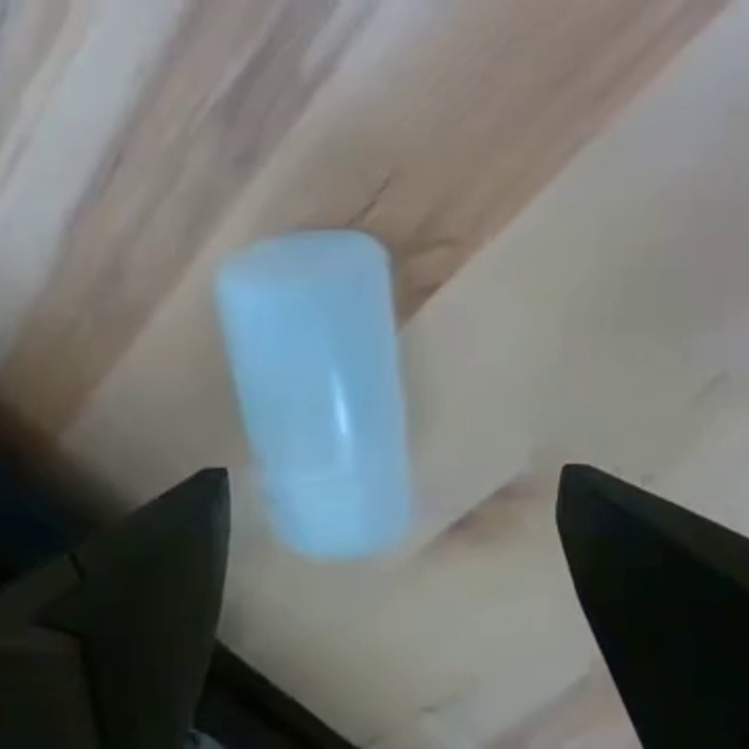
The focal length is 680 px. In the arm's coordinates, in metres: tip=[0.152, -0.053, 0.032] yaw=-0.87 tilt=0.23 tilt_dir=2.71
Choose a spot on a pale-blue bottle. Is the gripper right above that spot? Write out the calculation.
Pale-blue bottle: at (315, 388)
Where the gripper would land: (423, 369)
Error right in the image ≈ -0.018 m
Error up in the image ≈ 0.006 m (measured in the arm's xy plane; from this camera angle, the point appears below the landing spot)
Image right, in the arm's axes = (cos(yaw), sin(yaw)) = (cos(-0.87), sin(-0.87)) = (0.645, -0.764)
Image up, in the arm's axes = (-sin(yaw), cos(yaw)) = (0.764, 0.645)
Move = error right · image right + error up · image up = -0.018 · (0.645, -0.764) + 0.006 · (0.764, 0.645) = (-0.007, 0.018) m
Goal = tip + move = (0.152, -0.053) + (-0.007, 0.018) = (0.145, -0.035) m
Distance to move = √((-0.007)² + 0.018²) = 0.019 m
Lined up (within 0.02 m)? 0.019 < 0.02, so yes
